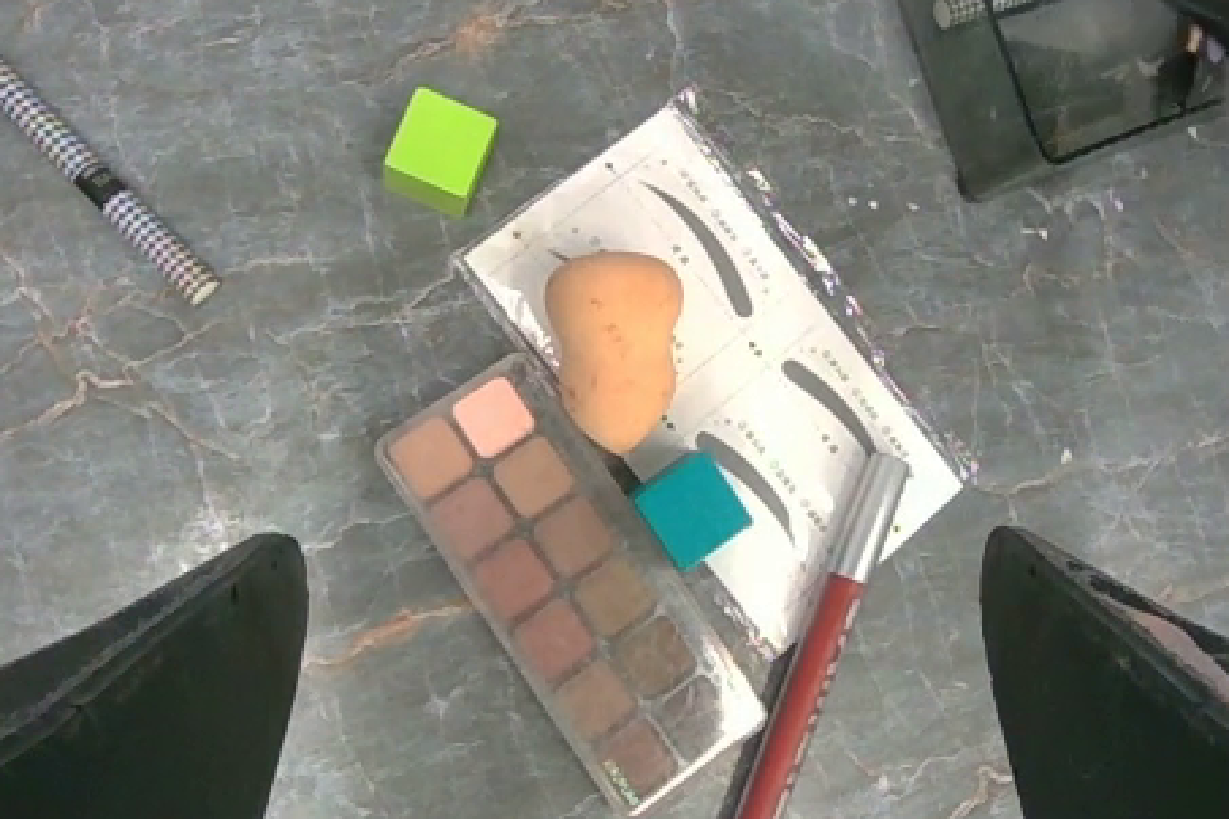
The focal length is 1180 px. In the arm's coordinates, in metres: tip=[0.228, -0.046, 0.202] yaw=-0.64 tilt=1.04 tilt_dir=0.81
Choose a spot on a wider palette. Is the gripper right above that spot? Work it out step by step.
Wider palette: pixel (495, 470)
Spot straight below the gripper: (506, 572)
Gap right in the image ≈ -0.003 m
Gap up in the image ≈ 0.029 m
Image right, in the arm's axes = (cos(yaw), sin(yaw)) = (cos(-0.64), sin(-0.64)) = (0.802, -0.597)
Image up, in the arm's axes = (-sin(yaw), cos(yaw)) = (0.597, 0.802)
Move = gap right × image right + gap up × image up = -0.003 × (0.802, -0.597) + 0.029 × (0.597, 0.802) = (0.015, 0.025) m
Target = tip + move = (0.228, -0.046) + (0.015, 0.025) = (0.243, -0.021) m
Distance to move = √(0.015² + 0.025²) = 0.029 m
Lined up (within 0.02 m)? 0.029 ≥ 0.02, so no
